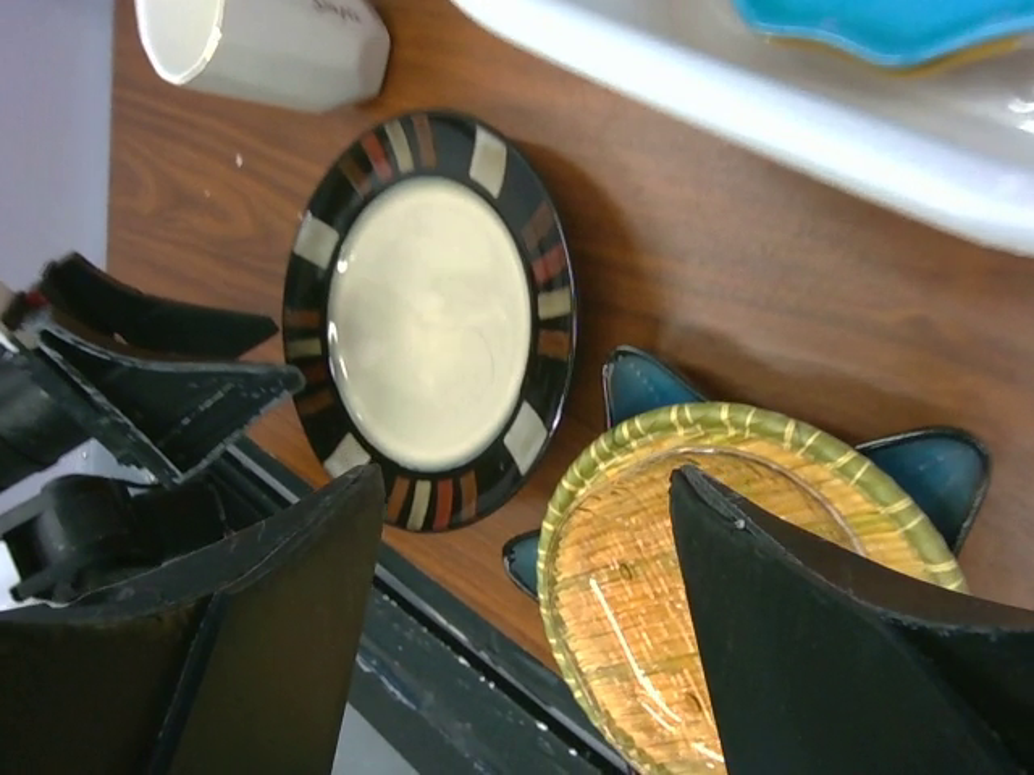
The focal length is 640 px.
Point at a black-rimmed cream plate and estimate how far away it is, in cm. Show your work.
Location: (428, 291)
Edges: (428, 112), (428, 530)
Size in the image = 530 − 112 = 418 px
Real size ≈ 21.7 cm
Depth = focal length × real size ÷ size in the image = 640 × 21.7 ÷ 418 = 33.2 cm
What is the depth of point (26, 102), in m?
0.563
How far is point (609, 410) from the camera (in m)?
0.285
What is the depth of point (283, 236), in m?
0.468
